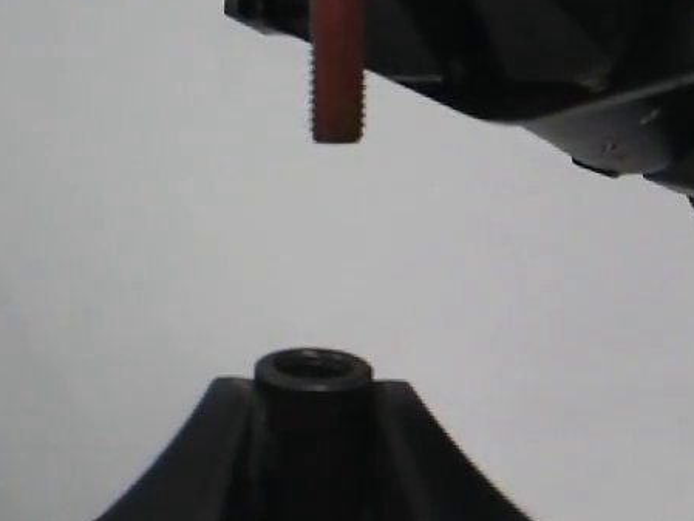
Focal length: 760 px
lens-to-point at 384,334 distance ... 62.5 cm
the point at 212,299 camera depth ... 68.1 cm
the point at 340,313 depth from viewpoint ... 63.6 cm
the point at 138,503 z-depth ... 8.0 cm
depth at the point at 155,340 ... 71.3 cm
